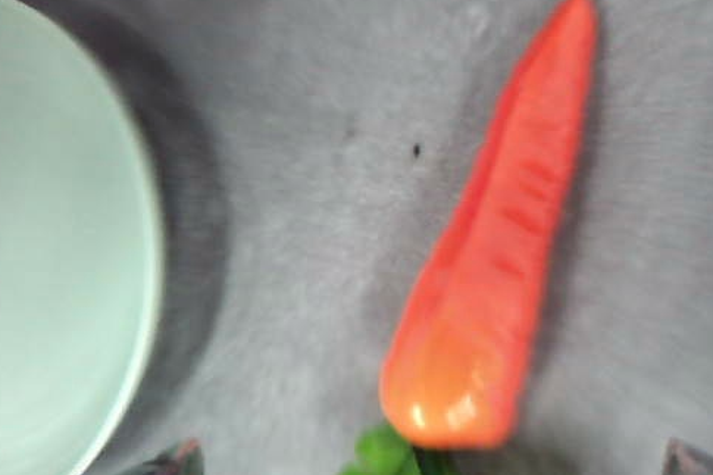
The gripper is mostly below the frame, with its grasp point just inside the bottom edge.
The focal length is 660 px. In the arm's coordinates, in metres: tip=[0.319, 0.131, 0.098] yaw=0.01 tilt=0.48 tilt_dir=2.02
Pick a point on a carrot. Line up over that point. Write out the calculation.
Carrot: at (493, 256)
Where the gripper would land: (475, 432)
Offset right in the image ≈ 0.004 m
Offset up in the image ≈ 0.050 m
Image right, in the arm's axes = (cos(yaw), sin(yaw)) = (cos(0.01), sin(0.01)) = (1.000, 0.010)
Image up, in the arm's axes = (-sin(yaw), cos(yaw)) = (-0.010, 1.000)
Move = offset right × image right + offset up × image up = 0.004 × (1.000, 0.010) + 0.050 × (-0.010, 1.000) = (0.004, 0.050) m
New position = tip + move = (0.319, 0.131) + (0.004, 0.050) = (0.323, 0.181) m
Length of the move = √(0.004² + 0.050²) = 0.050 m
Lined up before moving (within 0.02 m)? 0.050 ≥ 0.02, so no
